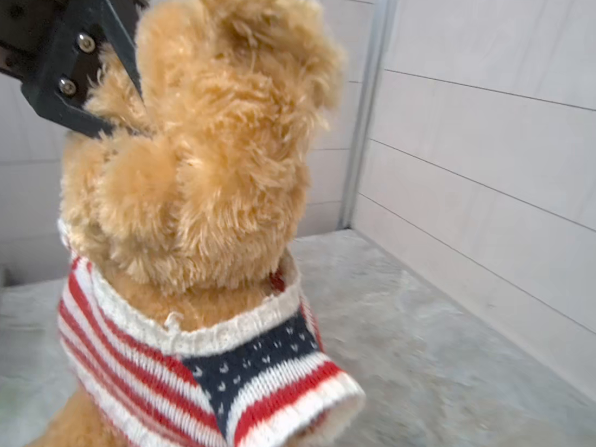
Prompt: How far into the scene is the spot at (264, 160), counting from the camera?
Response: Around 0.131 metres.

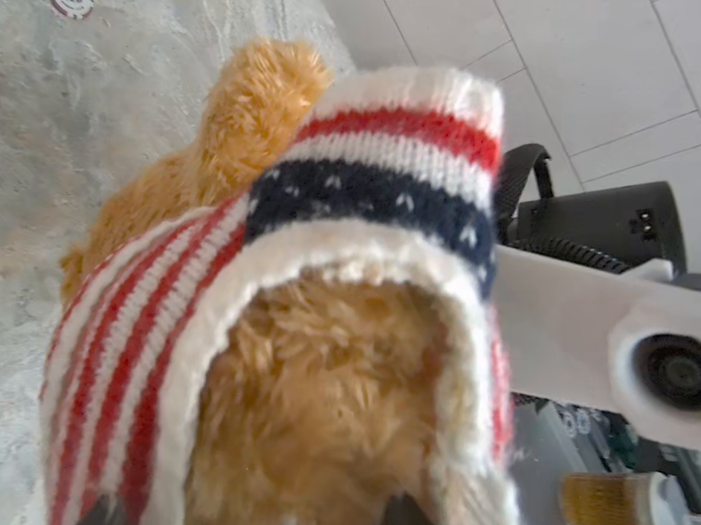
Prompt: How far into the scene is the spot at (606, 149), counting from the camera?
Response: Around 0.702 metres.

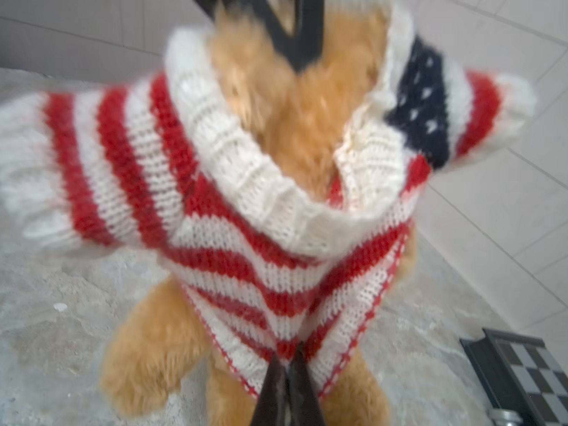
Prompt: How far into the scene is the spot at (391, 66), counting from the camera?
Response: Around 0.081 metres.

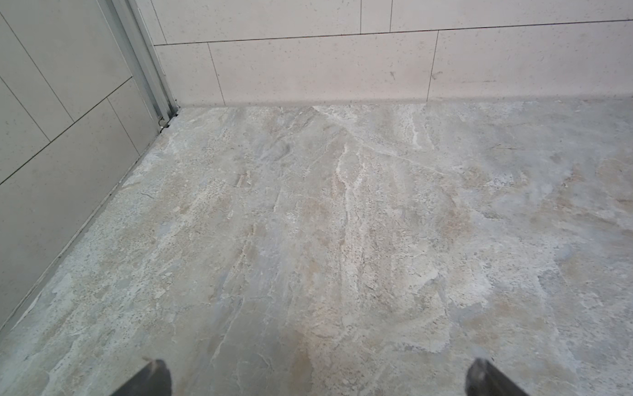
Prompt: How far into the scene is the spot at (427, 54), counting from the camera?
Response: Around 0.409 metres.

